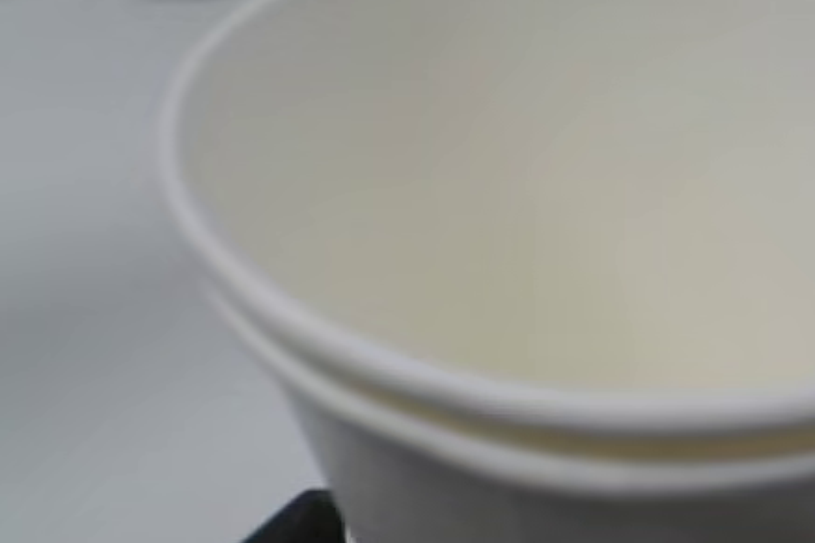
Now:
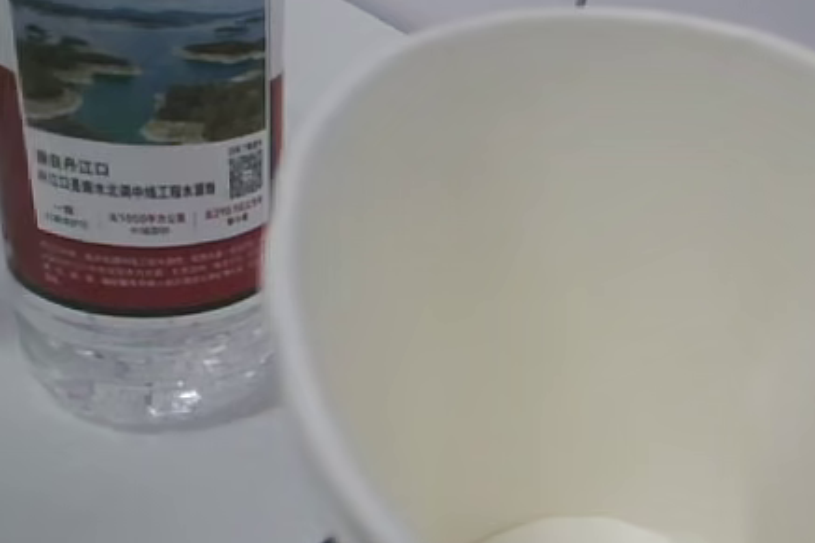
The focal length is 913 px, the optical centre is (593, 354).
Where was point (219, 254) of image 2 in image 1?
out of view
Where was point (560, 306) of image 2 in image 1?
out of view
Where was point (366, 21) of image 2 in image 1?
out of view
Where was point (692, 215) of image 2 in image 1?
out of view
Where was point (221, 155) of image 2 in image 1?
out of view
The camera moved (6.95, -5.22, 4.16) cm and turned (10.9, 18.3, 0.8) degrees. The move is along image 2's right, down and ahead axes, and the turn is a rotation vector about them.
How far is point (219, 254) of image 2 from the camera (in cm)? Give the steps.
Same point in image 1: out of view, so can't triangulate
Depth ~ 22.3 cm
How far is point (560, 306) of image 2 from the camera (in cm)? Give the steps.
Same point in image 1: out of view, so can't triangulate
Depth ~ 11.7 cm
